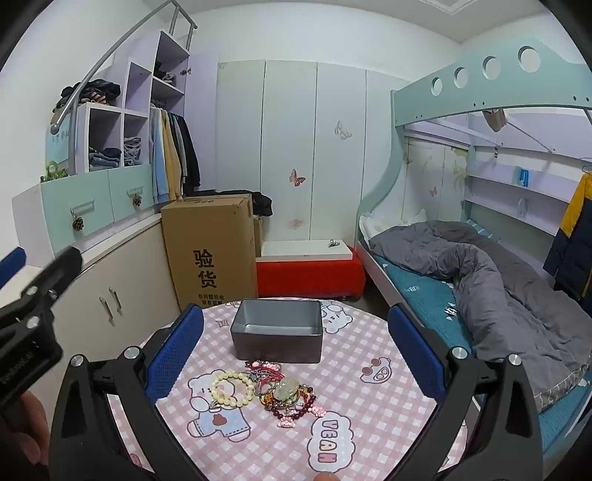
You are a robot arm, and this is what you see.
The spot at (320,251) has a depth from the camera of 1.61 m.
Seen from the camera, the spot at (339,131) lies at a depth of 1.57 m.
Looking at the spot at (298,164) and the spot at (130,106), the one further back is the spot at (298,164).
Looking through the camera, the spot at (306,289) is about 1.59 m away.
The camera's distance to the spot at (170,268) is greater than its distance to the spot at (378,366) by 0.78 m.
